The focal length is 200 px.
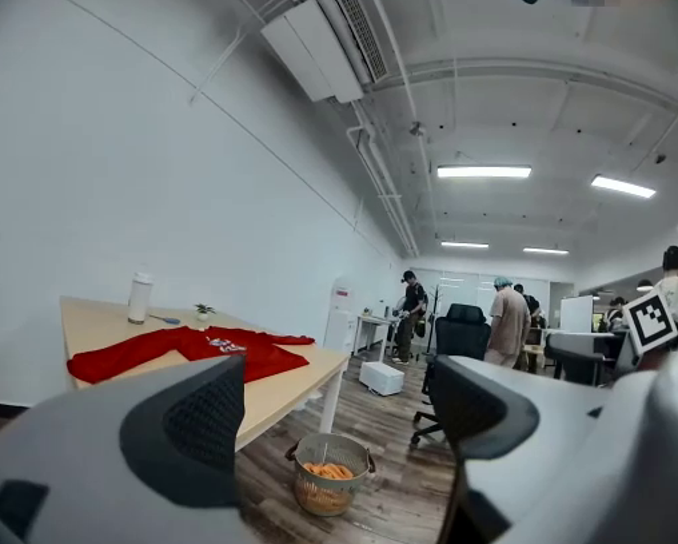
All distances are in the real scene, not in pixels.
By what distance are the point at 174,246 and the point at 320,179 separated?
1720mm

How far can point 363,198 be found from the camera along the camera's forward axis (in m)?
3.34

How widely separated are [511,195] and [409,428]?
4741mm

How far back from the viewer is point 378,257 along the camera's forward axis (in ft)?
14.10

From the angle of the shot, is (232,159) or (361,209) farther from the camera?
(361,209)

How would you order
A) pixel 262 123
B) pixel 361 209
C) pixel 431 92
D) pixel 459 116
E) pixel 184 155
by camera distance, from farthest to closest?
pixel 361 209 > pixel 459 116 > pixel 431 92 > pixel 262 123 > pixel 184 155

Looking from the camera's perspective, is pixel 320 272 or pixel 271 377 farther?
pixel 320 272

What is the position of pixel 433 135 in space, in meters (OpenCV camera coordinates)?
(1.444, -2.088, 2.548)

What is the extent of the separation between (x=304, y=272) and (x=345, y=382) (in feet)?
4.70

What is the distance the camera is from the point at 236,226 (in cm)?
139.8

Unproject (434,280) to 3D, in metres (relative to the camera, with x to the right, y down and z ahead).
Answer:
(2.678, 0.241, 5.347)

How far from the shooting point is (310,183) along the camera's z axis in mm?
2073

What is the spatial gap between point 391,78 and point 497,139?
6.118 ft

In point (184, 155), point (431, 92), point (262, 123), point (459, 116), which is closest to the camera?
point (184, 155)

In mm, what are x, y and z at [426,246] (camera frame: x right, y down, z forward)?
(2593, -742, 5656)

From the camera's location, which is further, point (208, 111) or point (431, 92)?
point (431, 92)

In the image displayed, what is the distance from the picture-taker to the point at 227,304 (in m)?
1.38

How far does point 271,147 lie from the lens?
1546 mm

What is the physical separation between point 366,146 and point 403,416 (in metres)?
2.90

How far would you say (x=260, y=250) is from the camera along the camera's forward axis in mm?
1622

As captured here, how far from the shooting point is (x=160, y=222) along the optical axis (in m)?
0.93

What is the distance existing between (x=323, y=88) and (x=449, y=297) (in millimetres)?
5358

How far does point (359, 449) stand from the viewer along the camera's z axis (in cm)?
84.6
